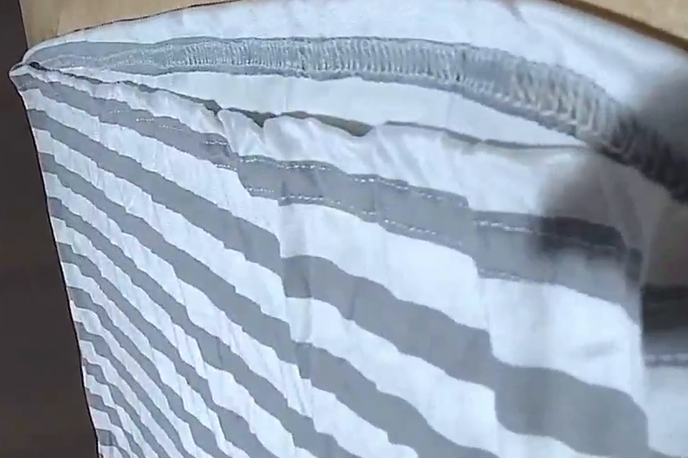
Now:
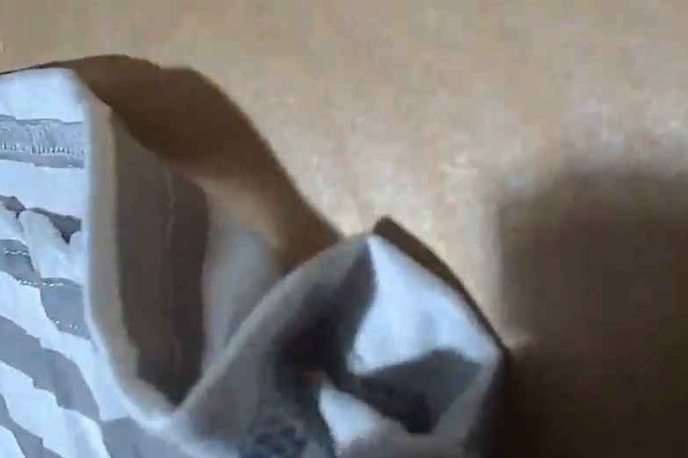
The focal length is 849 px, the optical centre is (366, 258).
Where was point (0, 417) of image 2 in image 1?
[191, 276]
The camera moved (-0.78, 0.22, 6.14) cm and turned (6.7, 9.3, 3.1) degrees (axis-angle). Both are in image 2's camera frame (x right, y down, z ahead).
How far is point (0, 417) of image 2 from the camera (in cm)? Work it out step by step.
Same point in image 1: (191, 276)
Lens distortion: too large to triangulate
Estimated depth ≈ 26.7 cm
